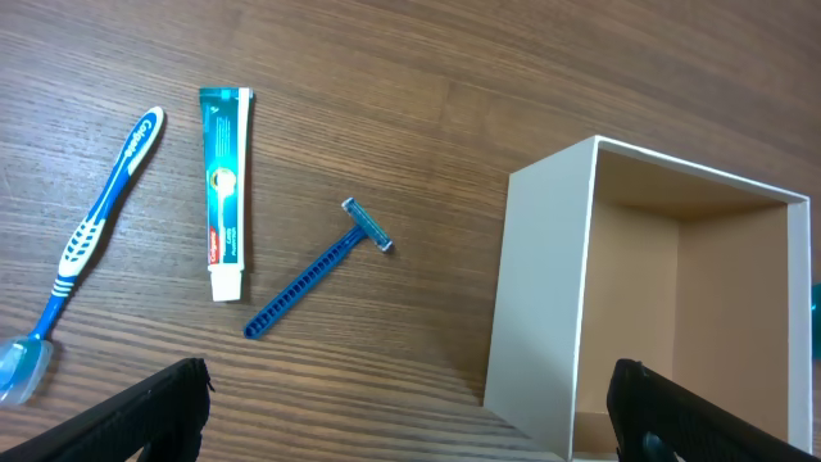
Query: If this photo were printed on thin paper and viewed from the front, which side would the teal toothpaste tube be on, left or right?
Result: left
Query: Pulling the teal toothpaste tube toward the side edge of the photo it's closest to: left or right?
Result: left
